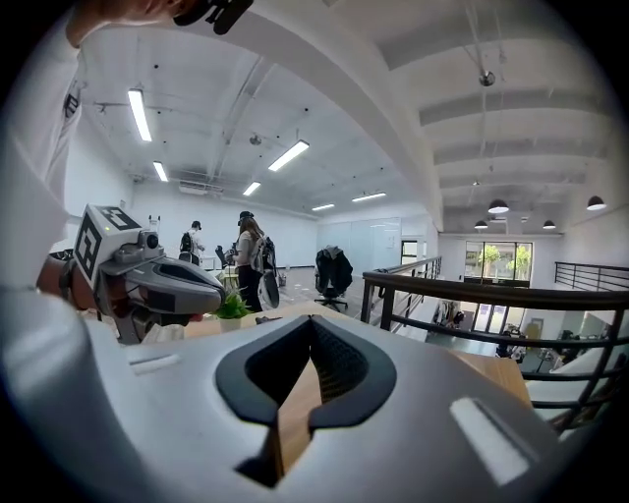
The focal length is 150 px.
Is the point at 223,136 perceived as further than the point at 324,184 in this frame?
No

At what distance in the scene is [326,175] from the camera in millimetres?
4337

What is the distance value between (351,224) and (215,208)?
16.122ft

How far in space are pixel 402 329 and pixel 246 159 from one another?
4864 millimetres

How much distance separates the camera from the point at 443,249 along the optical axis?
170.93 inches

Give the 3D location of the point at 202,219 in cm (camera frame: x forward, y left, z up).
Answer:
(425.9, 370.2, 87.0)

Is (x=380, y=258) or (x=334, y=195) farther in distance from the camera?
(x=334, y=195)

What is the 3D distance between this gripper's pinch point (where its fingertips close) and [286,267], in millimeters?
5669

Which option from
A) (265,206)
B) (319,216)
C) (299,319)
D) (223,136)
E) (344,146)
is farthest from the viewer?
(319,216)

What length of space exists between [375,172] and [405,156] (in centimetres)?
326.7

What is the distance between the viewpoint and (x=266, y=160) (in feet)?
11.778

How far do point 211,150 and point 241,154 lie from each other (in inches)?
29.30

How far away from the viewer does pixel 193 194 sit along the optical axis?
4.076 m

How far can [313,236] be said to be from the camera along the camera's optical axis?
631.1 centimetres

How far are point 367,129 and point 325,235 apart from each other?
16.881 ft

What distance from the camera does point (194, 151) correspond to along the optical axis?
2.676 m

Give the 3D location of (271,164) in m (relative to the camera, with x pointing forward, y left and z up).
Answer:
(2.658, 0.822, 1.601)

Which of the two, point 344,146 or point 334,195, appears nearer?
point 344,146

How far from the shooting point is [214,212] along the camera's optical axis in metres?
4.496

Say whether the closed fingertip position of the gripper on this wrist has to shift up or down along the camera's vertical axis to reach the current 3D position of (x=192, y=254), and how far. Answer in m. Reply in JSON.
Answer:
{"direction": "down", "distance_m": 0.131}

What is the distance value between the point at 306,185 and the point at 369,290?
4.918 meters

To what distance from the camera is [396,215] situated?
4.367 meters

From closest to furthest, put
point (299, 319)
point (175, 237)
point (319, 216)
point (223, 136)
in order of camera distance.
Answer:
1. point (299, 319)
2. point (223, 136)
3. point (175, 237)
4. point (319, 216)

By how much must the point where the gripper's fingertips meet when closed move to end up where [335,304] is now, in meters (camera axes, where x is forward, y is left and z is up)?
(2.534, -0.422, -1.043)

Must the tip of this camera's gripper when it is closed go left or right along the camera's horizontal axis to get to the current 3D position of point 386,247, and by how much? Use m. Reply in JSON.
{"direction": "right", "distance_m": 2.390}

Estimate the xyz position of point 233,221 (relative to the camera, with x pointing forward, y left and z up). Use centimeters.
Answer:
(485.2, 283.8, 85.2)

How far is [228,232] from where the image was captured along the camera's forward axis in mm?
4734
